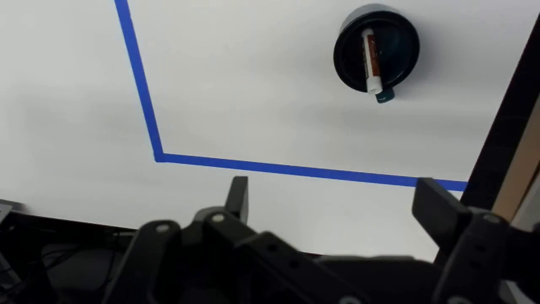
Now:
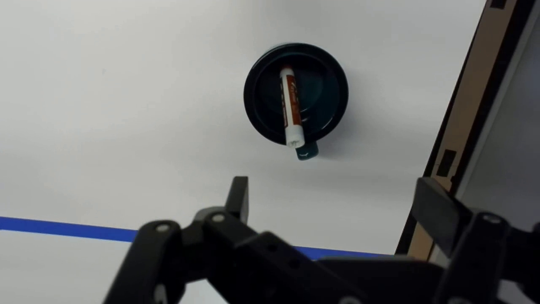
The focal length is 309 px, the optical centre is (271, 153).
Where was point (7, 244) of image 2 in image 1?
[170, 172]
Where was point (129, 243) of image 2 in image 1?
[248, 171]
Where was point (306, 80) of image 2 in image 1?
[384, 35]
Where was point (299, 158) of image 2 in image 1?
[378, 101]
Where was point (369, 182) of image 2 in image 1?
[444, 119]
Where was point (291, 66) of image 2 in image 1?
[371, 26]
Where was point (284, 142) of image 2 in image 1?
[365, 90]
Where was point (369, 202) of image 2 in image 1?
[443, 136]
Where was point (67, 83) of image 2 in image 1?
[202, 57]
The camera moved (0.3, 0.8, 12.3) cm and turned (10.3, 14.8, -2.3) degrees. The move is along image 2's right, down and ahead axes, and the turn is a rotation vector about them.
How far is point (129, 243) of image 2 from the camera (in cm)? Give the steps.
In image 1: (248, 171)
Lens distortion: small
Corrected for the turn = (248, 171) rotated by (-10.3, -14.8, 2.3) degrees = (160, 228)
Disparity in x = 160 - 129 = 31 px
Pixels from centre = 160 - 271 = -111 px
Depth = (focal length * move right - pixels from centre * move ahead) / disparity = (309 * 0.3 - (-111) * 12.3) / 31 = (92.7 - (-1365.3)) / 31 = 1458 / 31 = 47.0 cm
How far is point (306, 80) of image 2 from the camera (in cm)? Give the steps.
In image 1: (384, 35)
Lens distortion: small
Corrected for the turn = (384, 35) rotated by (-10.3, -14.8, 2.3) degrees = (299, 103)
Disparity in y = 103 - 80 = 23 px
Pixels from centre = 103 - 153 = -50 px
Depth = (focal length * move down - pixels from centre * move ahead) / disparity = (309 * 0.8 - (-50) * 12.3) / 23 = (247.2 - (-615)) / 23 = 862.2 / 23 = 37.5 cm
